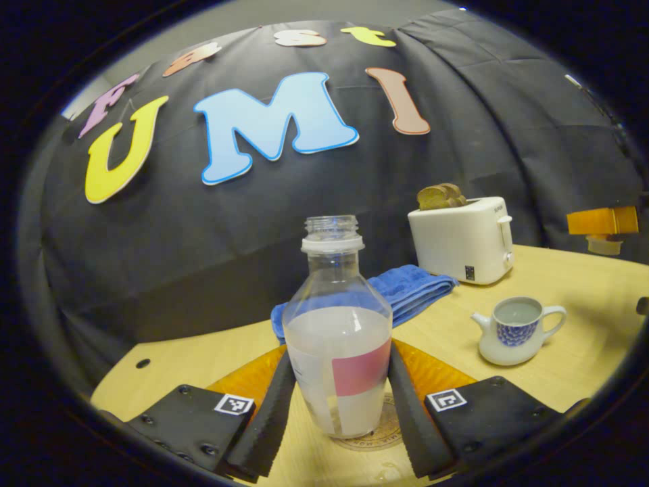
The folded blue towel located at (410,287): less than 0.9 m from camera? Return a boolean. true
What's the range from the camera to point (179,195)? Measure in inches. Looks like 16.8 in.
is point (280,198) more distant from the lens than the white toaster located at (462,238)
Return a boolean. true
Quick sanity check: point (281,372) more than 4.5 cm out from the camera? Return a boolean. true
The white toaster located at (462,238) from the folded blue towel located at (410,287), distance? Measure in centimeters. Approximately 14.7 cm.
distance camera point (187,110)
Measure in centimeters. Close to 40.3 cm.
